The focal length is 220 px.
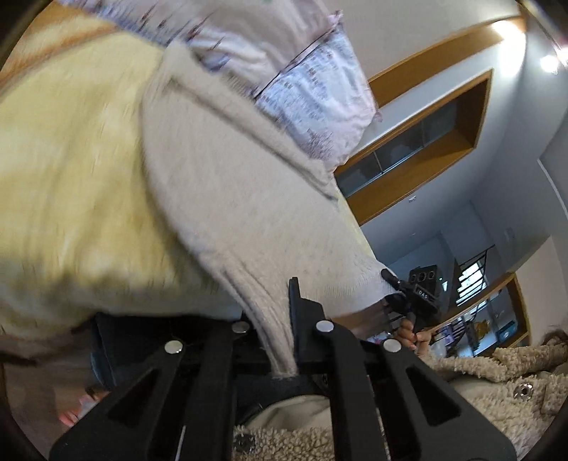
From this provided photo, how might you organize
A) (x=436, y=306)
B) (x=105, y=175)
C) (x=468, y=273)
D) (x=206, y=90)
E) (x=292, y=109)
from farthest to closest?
(x=468, y=273) → (x=292, y=109) → (x=436, y=306) → (x=206, y=90) → (x=105, y=175)

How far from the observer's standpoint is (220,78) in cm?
33.7

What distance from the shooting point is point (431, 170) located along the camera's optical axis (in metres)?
1.643

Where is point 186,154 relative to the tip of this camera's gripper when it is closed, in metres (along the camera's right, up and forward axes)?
(-0.074, 0.094, 0.019)

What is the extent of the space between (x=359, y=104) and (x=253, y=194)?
601 millimetres

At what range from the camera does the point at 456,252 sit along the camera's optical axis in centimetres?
359.4

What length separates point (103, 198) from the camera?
80mm

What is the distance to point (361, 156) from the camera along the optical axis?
1030 mm

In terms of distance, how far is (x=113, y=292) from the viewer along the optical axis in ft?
0.253

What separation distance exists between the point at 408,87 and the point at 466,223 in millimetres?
4436

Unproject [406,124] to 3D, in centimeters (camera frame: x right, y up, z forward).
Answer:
(64.0, 55.8, 90.1)

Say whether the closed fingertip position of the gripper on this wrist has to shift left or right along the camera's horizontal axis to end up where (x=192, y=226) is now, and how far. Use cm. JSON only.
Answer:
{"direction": "left", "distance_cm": 5.0}

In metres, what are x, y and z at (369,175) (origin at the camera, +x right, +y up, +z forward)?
(0.814, 0.530, 1.905)

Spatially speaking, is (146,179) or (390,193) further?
(390,193)

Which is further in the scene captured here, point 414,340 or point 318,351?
point 414,340

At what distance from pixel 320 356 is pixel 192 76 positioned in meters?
0.337

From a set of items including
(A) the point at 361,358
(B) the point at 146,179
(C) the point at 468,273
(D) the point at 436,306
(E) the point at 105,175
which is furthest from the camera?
(C) the point at 468,273

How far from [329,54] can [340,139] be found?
272 mm

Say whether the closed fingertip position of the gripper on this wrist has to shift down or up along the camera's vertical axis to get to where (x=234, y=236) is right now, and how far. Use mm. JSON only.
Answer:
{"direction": "up", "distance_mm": 32}

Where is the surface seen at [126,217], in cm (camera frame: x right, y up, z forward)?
(-7.9, 0.7, 8.9)

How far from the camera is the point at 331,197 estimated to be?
0.522 m

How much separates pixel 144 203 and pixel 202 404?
0.104 m

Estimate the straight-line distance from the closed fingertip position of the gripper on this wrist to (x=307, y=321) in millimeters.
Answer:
40

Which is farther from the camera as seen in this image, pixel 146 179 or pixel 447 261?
pixel 447 261

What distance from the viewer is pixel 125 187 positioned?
9.5 centimetres

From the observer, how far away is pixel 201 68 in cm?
29.8

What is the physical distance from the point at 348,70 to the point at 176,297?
701 mm
